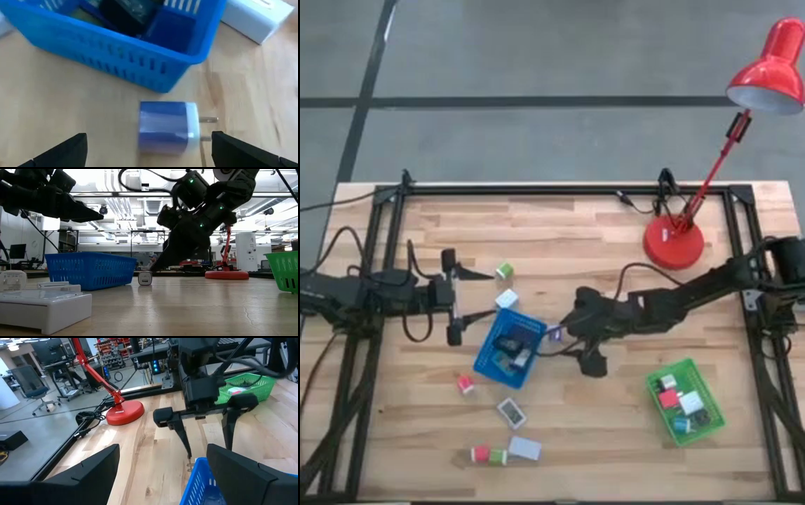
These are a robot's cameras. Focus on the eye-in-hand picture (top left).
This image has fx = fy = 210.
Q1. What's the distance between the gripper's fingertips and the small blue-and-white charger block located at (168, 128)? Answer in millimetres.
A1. 13 millimetres.

